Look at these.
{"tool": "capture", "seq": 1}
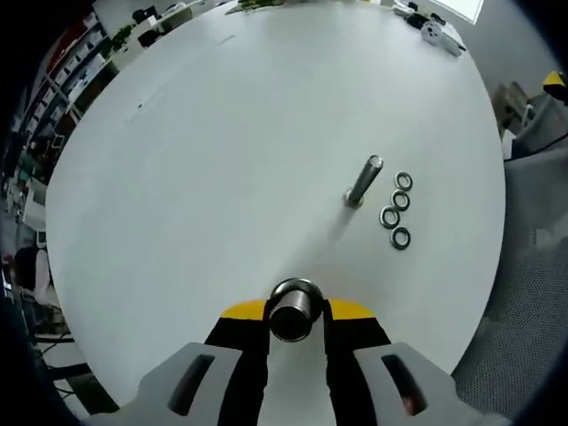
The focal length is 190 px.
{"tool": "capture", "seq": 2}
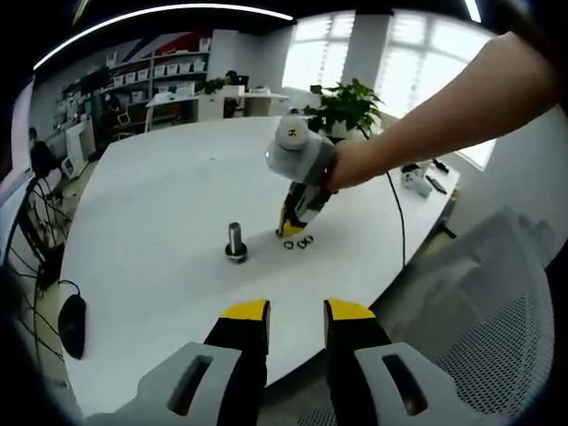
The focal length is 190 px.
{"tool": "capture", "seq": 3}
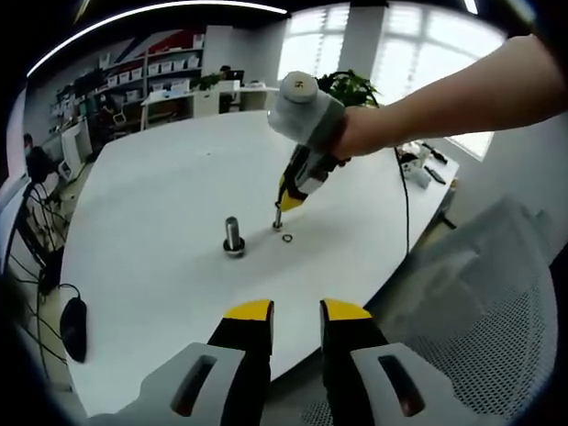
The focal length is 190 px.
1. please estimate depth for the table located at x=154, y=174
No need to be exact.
The table located at x=154, y=174 lies at roughly 47 centimetres from the camera.
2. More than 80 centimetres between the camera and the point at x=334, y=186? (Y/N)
N
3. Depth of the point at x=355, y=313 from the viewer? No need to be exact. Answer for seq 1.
The photo places the point at x=355, y=313 at a depth of 8 centimetres.
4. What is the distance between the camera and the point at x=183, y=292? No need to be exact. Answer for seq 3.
The point at x=183, y=292 appears at a camera distance of 24 centimetres.
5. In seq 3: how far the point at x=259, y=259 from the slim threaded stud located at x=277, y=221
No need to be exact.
In the real scene, the point at x=259, y=259 and the slim threaded stud located at x=277, y=221 are separated by 8 centimetres, point to point.
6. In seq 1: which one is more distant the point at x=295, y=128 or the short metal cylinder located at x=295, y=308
Between the short metal cylinder located at x=295, y=308 and the point at x=295, y=128, the one that lies farther from the camera is the point at x=295, y=128.
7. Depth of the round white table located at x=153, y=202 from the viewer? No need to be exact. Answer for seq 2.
Looking through the camera, the round white table located at x=153, y=202 is about 39 centimetres away.
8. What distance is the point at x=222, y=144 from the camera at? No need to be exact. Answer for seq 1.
Relative to the camera, the point at x=222, y=144 sits at a depth of 18 centimetres.
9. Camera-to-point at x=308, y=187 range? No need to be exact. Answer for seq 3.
The z-distance from the camera to the point at x=308, y=187 is 25 centimetres.
